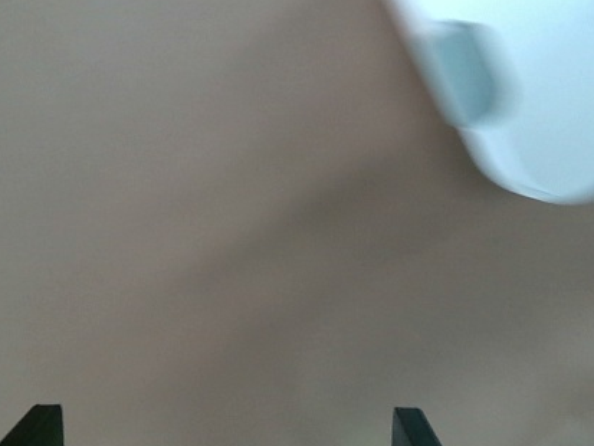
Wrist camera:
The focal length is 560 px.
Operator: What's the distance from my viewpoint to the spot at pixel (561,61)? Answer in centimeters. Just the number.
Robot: 34.6
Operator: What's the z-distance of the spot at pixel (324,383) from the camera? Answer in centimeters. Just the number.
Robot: 52.2
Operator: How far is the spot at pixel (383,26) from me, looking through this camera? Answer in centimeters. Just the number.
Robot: 40.9
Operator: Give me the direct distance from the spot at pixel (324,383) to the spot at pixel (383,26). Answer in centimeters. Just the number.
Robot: 31.6
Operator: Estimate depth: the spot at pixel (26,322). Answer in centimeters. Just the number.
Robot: 46.7
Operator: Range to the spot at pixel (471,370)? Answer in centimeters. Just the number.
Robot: 53.2
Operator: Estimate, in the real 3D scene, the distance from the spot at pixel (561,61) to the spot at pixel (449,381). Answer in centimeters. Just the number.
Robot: 31.2
